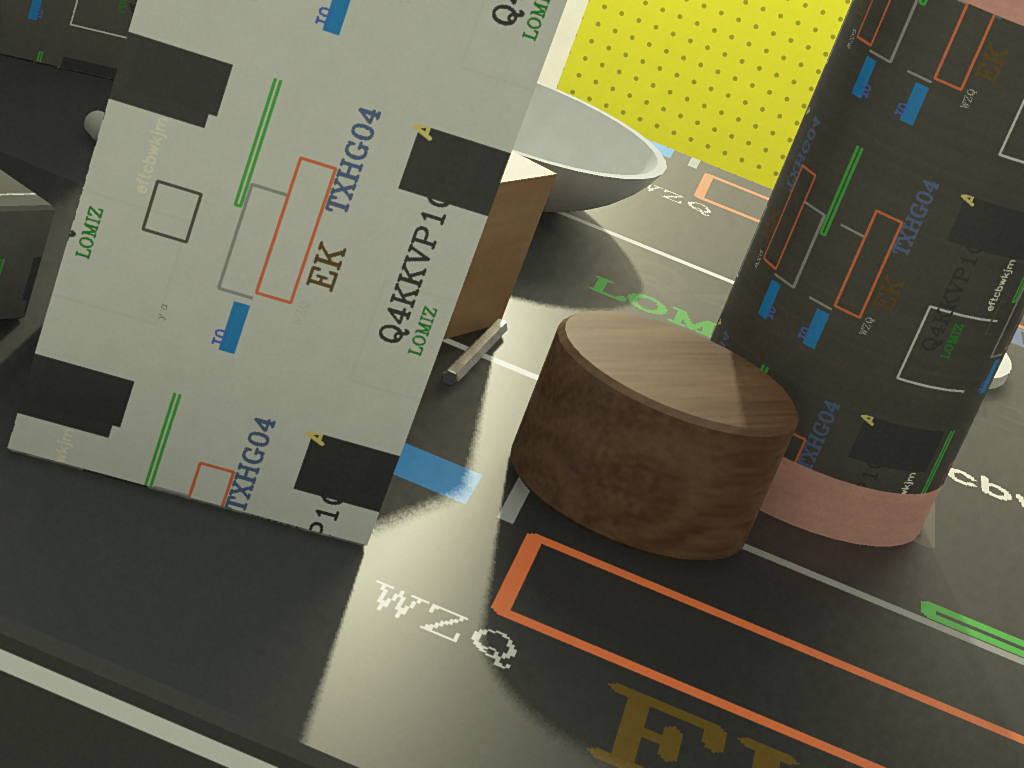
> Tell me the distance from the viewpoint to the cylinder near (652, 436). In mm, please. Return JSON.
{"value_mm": 442}
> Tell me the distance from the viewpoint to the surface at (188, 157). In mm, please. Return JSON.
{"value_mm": 374}
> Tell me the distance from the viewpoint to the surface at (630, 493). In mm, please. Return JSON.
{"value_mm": 447}
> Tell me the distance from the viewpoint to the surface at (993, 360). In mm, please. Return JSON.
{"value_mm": 496}
